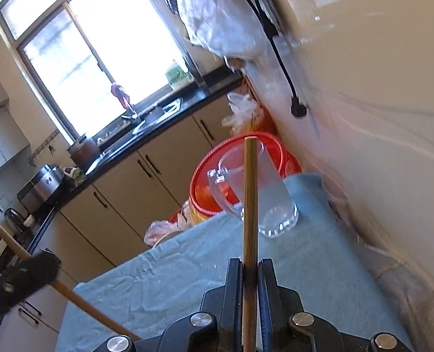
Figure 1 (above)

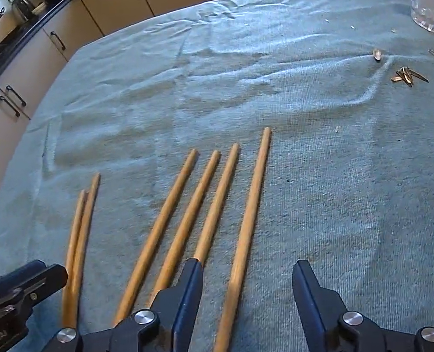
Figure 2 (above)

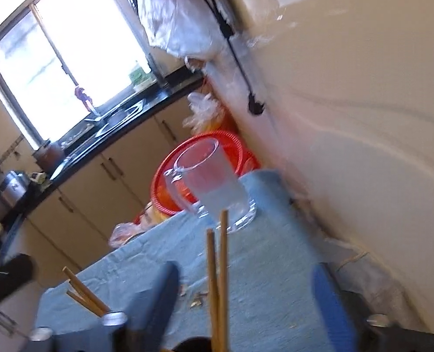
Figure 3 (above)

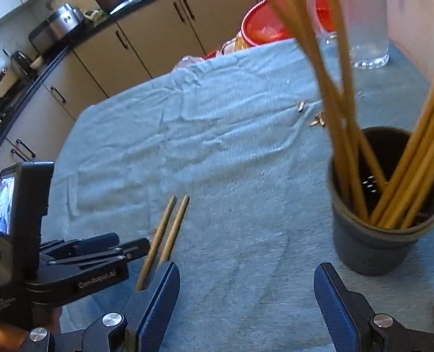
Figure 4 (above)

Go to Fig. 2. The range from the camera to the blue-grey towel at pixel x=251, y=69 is 25 centimeters.
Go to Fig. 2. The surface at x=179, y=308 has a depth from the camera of 9 centimeters.
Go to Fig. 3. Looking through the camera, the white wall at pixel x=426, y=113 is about 16 centimeters away.
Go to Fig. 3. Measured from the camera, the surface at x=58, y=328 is 48 centimeters away.
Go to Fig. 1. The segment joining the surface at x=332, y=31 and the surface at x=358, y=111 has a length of 13 centimeters.
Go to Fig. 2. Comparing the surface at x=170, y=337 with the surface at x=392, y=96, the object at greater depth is the surface at x=392, y=96.
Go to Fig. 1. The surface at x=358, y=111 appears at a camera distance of 36 centimeters.
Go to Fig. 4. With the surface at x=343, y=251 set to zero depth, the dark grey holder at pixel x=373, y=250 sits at -4 centimeters.
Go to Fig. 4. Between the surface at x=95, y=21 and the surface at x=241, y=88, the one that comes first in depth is the surface at x=241, y=88.
